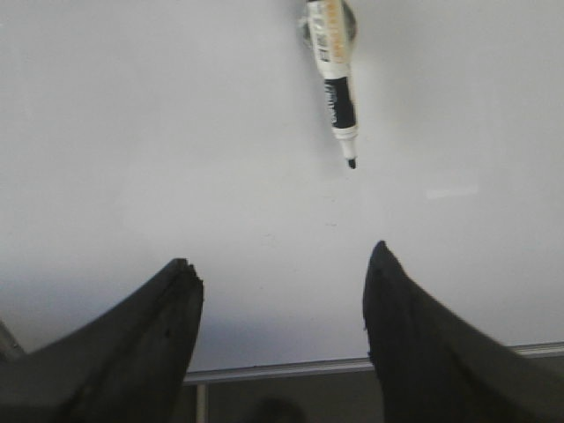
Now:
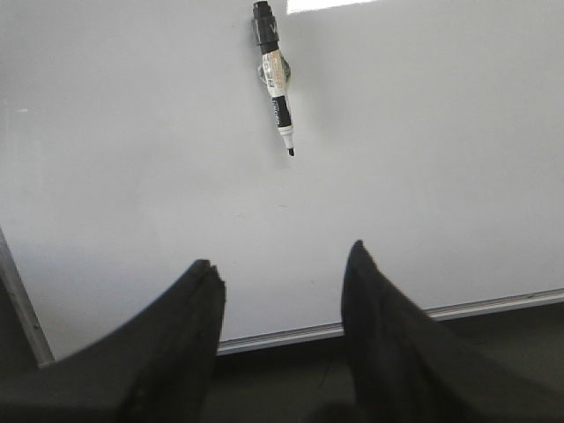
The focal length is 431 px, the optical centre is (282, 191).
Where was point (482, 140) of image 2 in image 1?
out of view
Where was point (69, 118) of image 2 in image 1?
[4, 101]
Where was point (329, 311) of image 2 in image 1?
hidden
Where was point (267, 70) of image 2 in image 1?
[318, 32]
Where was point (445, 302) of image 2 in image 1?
[538, 337]
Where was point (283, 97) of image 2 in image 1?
[344, 79]
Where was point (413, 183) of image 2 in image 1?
[530, 199]
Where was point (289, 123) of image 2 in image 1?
[352, 123]
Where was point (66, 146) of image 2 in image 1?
[9, 141]
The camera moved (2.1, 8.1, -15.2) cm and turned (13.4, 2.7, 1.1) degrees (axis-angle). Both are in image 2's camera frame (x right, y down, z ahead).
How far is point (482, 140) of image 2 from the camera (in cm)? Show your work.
In image 1: out of view, so can't triangulate
Estimated depth: about 43.8 cm
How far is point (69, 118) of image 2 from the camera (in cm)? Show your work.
In image 1: (4, 101)
Lens distortion: small
Corrected for the turn = (4, 101) rotated by (-13.4, -2.7, -1.1) degrees = (-21, 207)
Disparity in x = -21 - 69 = -90 px
Pixels from centre = -21 - 282 = -303 px
Depth = (focal length * move right - pixels from centre * move ahead) / disparity = (431 * 2.1 - (-303) * (-15.2)) / (-90) = (905.1 - 4605.6) / (-90) = -3700.5 / (-90) = 41.1 cm
